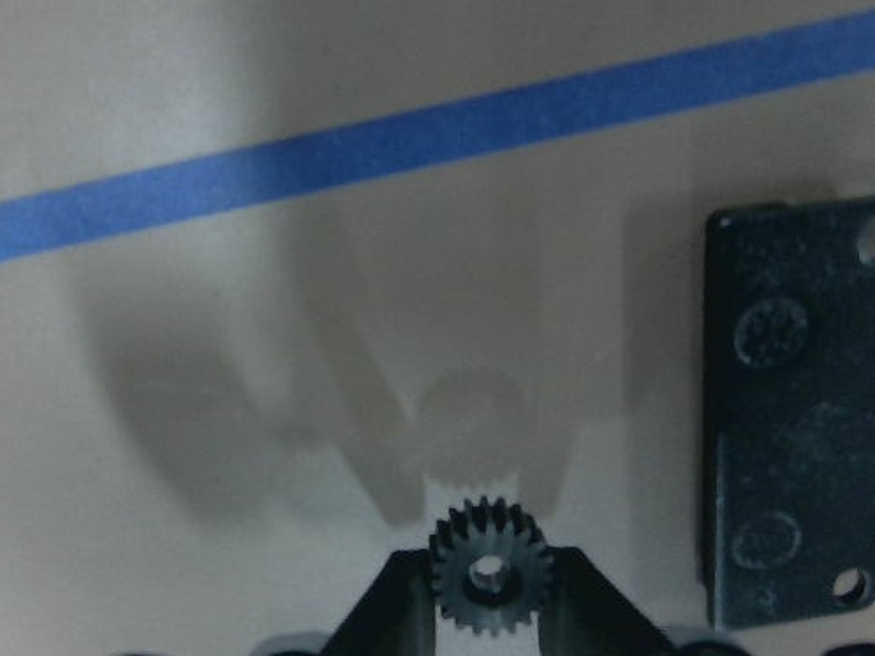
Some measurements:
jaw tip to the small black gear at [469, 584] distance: 13 millimeters
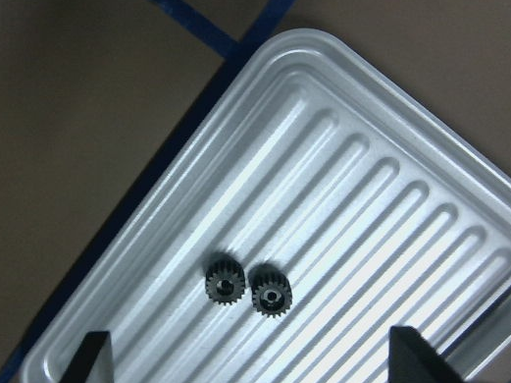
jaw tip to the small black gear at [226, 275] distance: 77 millimeters
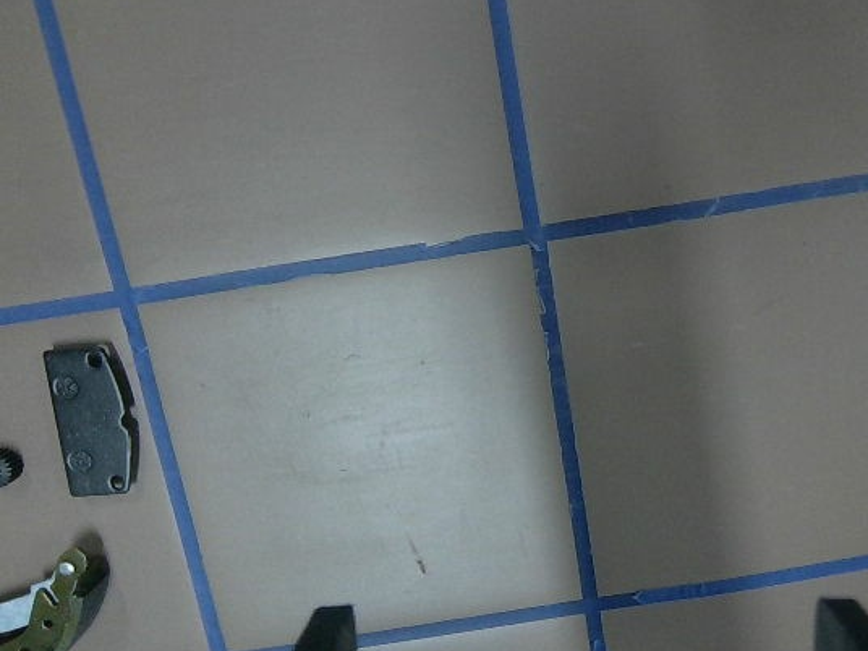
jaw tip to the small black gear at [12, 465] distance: 429 millimeters
